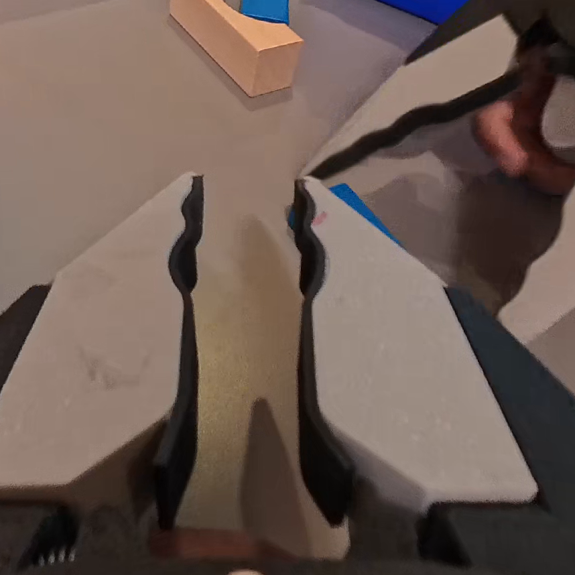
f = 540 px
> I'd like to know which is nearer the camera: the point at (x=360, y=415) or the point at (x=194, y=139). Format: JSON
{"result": "point at (x=360, y=415)"}
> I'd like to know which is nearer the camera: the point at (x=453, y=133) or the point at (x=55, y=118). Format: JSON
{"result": "point at (x=55, y=118)"}
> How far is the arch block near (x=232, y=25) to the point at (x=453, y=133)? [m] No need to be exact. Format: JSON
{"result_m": 0.14}
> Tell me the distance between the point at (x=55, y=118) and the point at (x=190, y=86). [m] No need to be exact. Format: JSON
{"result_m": 0.07}
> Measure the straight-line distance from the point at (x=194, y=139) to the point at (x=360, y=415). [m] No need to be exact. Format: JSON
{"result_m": 0.21}
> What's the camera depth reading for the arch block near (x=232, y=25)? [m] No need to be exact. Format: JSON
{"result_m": 0.27}
